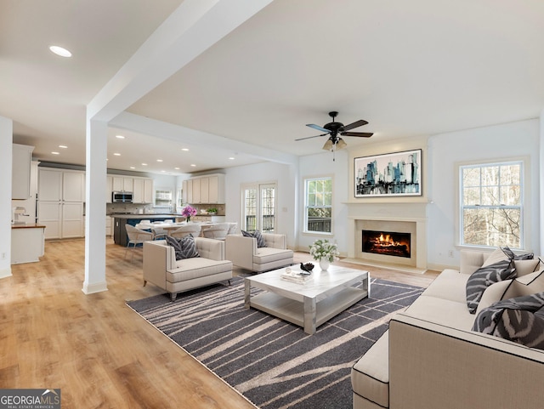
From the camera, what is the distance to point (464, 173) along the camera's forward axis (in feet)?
16.2

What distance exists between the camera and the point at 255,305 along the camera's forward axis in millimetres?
3078

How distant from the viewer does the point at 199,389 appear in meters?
1.79

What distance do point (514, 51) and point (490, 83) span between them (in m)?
0.71

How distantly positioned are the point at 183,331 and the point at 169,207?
10190 mm

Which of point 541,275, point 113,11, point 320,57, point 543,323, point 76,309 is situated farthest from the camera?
point 76,309

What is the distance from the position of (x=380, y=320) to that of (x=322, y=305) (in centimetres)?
62

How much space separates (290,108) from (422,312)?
299cm

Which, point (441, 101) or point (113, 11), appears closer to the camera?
point (113, 11)

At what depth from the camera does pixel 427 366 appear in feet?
3.68

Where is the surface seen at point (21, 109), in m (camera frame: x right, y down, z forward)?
(-3.70, -1.41, 3.92)

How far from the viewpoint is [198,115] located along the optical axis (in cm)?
416

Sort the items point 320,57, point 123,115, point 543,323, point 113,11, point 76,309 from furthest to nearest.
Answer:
point 123,115 → point 76,309 → point 320,57 → point 113,11 → point 543,323

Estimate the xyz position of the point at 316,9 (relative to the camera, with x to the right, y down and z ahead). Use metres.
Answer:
(0.32, -1.40, 1.92)

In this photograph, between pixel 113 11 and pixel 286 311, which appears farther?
pixel 286 311

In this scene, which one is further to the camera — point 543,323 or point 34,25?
point 34,25

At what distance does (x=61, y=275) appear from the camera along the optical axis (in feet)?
15.2

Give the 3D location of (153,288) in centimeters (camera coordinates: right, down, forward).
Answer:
(-175, 124, 392)

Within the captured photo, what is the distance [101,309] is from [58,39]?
277 cm

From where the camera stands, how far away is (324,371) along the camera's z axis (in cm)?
199

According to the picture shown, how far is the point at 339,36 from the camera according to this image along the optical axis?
2.23 m

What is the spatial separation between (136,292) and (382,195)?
497cm

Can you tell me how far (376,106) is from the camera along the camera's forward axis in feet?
12.3
